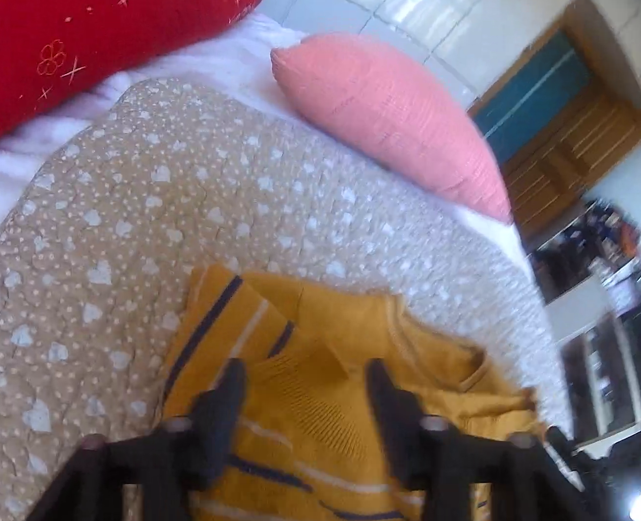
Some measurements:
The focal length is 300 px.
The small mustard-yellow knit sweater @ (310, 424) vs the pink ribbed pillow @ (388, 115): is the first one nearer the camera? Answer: yes
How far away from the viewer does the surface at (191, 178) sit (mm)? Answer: In this image, the depth of the surface at (191, 178) is roughly 228 mm.
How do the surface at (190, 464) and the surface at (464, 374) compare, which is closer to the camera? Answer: Between the surface at (190, 464) and the surface at (464, 374), the one that comes first in depth is the surface at (190, 464).
